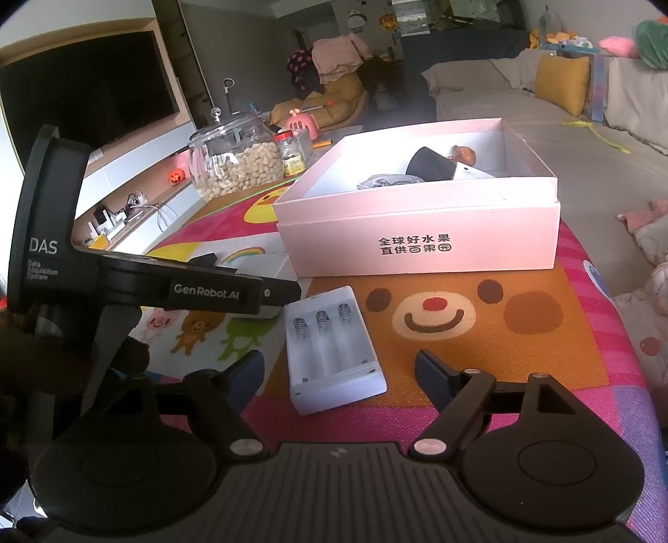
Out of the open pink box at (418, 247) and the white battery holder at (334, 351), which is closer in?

The white battery holder

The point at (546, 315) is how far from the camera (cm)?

15.6 centimeters

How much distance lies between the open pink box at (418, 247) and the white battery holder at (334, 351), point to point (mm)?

97 millimeters

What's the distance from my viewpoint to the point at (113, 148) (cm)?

176.6 centimeters

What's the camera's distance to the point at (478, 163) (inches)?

12.8 inches

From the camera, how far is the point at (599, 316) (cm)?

14.1 centimeters

